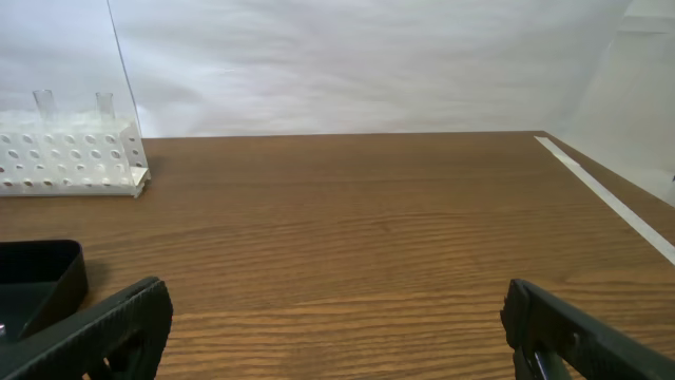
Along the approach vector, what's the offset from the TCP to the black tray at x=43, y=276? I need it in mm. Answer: The fingertips would draw even with the black tray at x=43, y=276 after a forward move of 160 mm.
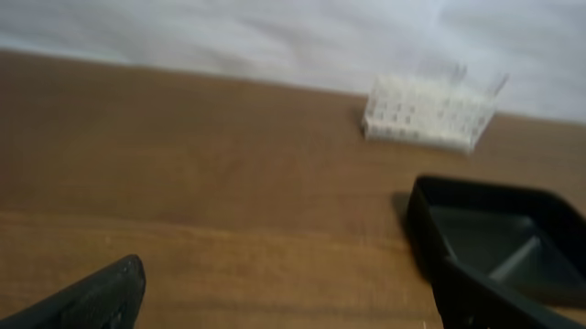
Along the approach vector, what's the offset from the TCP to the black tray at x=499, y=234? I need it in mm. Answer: The fingertips would draw even with the black tray at x=499, y=234 after a forward move of 212 mm.
